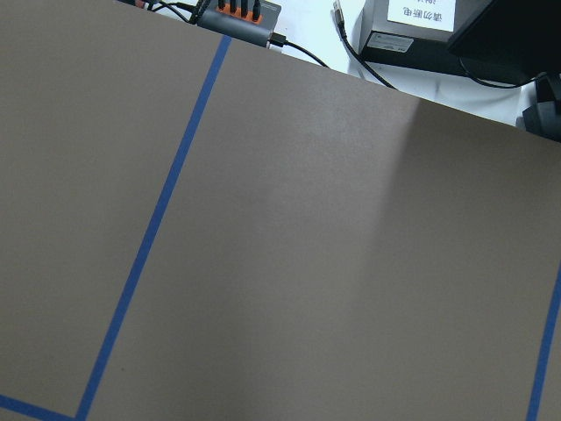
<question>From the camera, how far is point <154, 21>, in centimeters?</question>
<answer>Depth: 42.3 cm.</answer>
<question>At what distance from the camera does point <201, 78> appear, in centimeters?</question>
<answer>Roughly 41.6 cm.</answer>
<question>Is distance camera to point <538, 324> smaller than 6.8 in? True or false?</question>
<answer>false</answer>
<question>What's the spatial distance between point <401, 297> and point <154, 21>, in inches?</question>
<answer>I'd say 14.8 in.</answer>
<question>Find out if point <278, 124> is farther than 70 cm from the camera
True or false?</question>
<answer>false</answer>
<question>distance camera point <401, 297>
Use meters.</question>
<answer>It's roughly 0.393 m from the lens.</answer>
